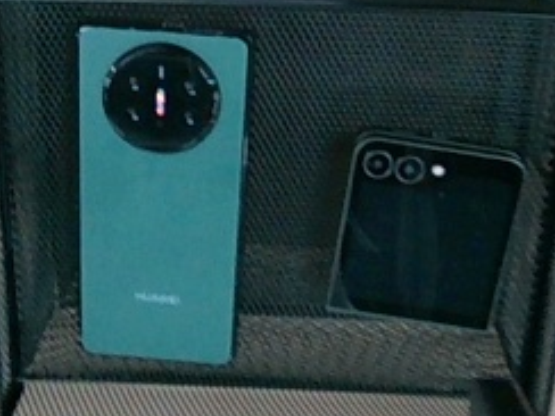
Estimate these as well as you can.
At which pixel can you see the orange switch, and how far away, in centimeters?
I don't see the orange switch anywhere in the frame.

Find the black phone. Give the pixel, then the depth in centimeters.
(424, 230), 37 centimetres

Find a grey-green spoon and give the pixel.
I can't tell, because I don't see any grey-green spoon.

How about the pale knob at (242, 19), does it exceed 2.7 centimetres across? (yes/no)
There isn't a pale knob in this view.

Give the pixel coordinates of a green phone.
(164, 196)

